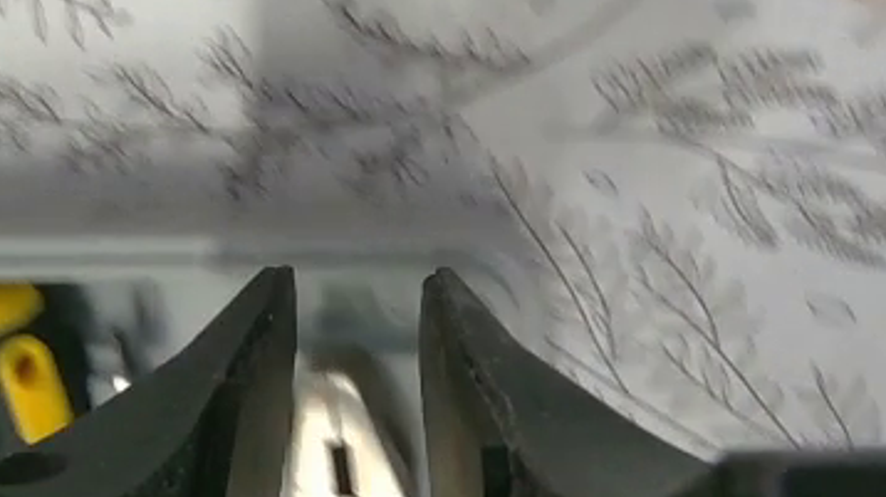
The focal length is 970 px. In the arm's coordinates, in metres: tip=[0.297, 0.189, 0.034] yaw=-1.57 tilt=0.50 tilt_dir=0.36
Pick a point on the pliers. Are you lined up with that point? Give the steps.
Pliers: pixel (357, 490)
Spot straight below the gripper: (388, 202)
Offset right in the picture ~ -0.003 m
Offset up in the picture ~ -0.054 m
Picture right, in the arm's axes = (cos(yaw), sin(yaw)) = (cos(-1.57), sin(-1.57)) = (0.001, -1.000)
Picture up, in the arm's axes = (-sin(yaw), cos(yaw)) = (1.000, 0.001)
Move = offset right * picture right + offset up * picture up = -0.003 * (0.001, -1.000) + (-0.054) * (1.000, 0.001) = (-0.054, 0.003) m
Target = tip + move = (0.297, 0.189) + (-0.054, 0.003) = (0.243, 0.192) m
Distance to move = sqrt((-0.054)**2 + 0.003**2) = 0.054 m
Lined up (within 0.02 m)? 0.054 >= 0.02, so no
